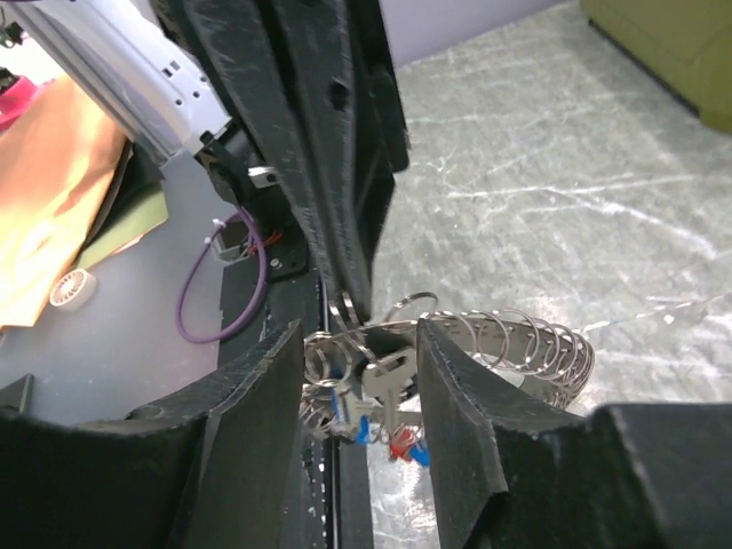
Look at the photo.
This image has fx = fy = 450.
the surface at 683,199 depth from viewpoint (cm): 39.9
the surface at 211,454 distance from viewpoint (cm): 6.5
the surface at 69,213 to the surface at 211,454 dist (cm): 81.1
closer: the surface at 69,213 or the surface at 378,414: surface at 378,414
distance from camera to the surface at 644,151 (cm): 44.4
